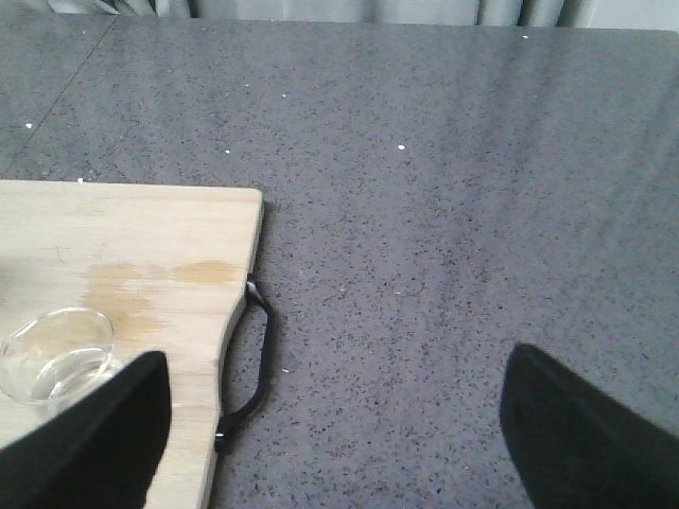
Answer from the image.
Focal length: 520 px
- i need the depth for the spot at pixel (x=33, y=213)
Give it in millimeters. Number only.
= 374
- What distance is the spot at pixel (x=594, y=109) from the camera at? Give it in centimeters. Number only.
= 51.3
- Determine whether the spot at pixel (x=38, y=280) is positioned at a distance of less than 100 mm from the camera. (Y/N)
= N.
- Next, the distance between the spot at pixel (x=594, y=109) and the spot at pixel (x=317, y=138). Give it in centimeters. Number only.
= 27.5
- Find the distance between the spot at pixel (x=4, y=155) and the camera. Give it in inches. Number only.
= 17.6
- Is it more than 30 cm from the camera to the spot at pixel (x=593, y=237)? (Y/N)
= Y.
